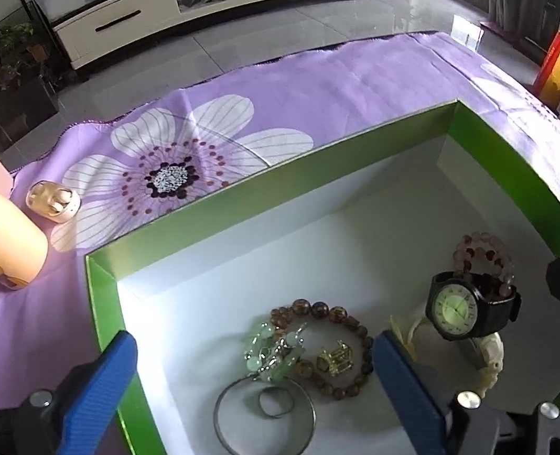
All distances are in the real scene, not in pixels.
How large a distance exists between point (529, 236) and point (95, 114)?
4.767 feet

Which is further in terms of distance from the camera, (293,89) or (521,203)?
(293,89)

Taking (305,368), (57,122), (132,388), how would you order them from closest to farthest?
(132,388), (305,368), (57,122)

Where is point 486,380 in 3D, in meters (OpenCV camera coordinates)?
(0.119, 0.083, 0.139)

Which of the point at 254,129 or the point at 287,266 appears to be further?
the point at 254,129

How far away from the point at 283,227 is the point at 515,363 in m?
0.20

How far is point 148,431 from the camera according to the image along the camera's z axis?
0.12 m

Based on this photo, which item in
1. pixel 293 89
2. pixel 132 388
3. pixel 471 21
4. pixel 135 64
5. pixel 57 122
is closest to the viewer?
pixel 132 388

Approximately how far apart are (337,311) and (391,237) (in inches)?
2.87

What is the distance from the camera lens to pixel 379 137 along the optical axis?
7.74 inches

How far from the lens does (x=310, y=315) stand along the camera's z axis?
0.660ft

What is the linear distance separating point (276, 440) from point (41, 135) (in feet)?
5.16

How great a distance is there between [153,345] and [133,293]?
3.8cm

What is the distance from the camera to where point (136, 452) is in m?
0.10

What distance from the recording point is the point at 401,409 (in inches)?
3.25

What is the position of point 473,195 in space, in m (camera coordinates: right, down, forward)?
(0.161, -0.028, 0.232)

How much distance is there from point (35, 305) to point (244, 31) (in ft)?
5.25

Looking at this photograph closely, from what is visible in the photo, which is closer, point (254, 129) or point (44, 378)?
point (44, 378)

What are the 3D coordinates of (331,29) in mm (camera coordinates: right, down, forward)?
(277, -997, 1387)

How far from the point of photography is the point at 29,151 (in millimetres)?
1091

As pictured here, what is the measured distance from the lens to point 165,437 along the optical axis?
0.446ft

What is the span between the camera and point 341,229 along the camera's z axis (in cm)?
23.4

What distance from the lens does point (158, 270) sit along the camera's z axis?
19.5cm
